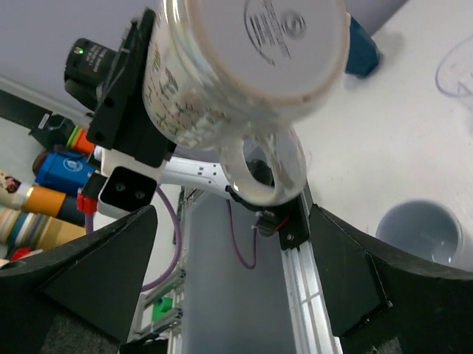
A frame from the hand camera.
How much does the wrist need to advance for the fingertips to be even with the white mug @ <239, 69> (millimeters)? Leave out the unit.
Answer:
16
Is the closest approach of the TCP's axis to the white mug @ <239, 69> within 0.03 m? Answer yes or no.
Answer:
no
